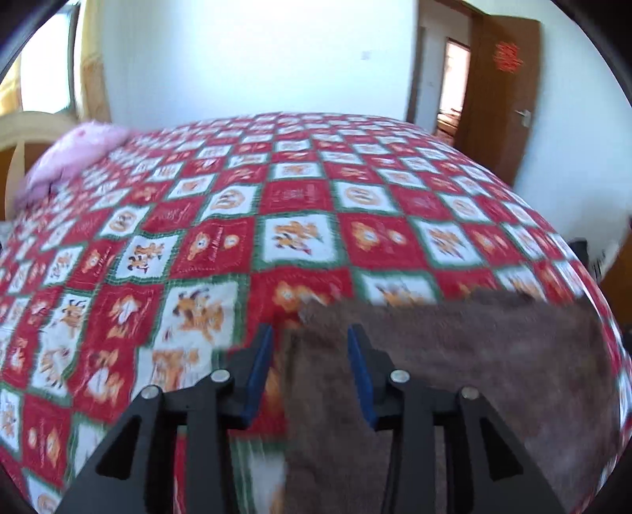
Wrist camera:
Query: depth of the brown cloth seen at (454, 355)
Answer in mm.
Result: 160
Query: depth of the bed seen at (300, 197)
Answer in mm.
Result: 323
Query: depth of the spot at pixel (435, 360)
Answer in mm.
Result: 158
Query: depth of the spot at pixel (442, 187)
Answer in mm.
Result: 403
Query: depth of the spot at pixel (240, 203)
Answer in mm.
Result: 319
